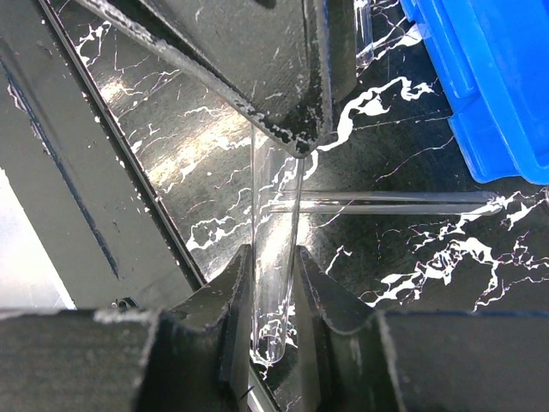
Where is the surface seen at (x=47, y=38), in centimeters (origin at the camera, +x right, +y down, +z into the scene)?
(-22.5, -16.7, 32.4)

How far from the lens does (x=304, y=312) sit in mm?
93

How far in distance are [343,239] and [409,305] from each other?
7.5cm

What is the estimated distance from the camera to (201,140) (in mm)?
298

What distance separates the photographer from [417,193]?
0.866 ft

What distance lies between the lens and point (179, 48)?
0.076 m

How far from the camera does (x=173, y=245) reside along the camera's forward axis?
0.307m

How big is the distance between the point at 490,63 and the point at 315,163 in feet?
0.451

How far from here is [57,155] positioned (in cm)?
32.5

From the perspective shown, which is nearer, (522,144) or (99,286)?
(522,144)

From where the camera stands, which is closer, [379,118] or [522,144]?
[522,144]

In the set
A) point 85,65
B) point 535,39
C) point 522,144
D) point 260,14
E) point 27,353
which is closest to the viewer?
point 27,353

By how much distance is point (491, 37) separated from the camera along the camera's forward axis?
244mm

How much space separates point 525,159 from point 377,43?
0.150 meters

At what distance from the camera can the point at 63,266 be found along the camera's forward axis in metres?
0.327

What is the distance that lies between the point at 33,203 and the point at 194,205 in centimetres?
17.2

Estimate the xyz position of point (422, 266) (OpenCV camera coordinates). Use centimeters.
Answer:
(11.5, 4.5, 26.5)

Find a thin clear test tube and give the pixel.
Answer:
[274, 257]
